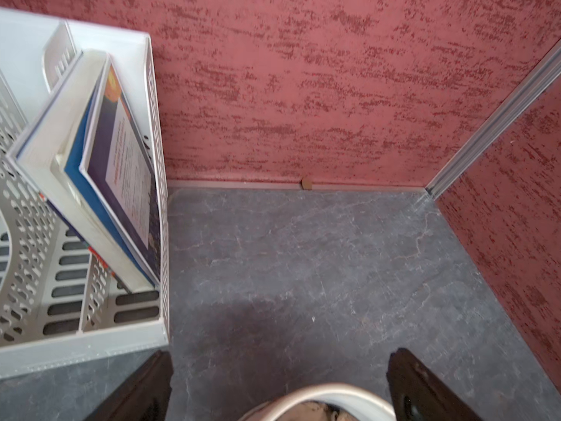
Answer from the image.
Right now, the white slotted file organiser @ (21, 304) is 39.6 cm from the gripper tips.
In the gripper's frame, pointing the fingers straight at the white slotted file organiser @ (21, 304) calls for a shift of 32.2 cm to the left and 14.9 cm down.
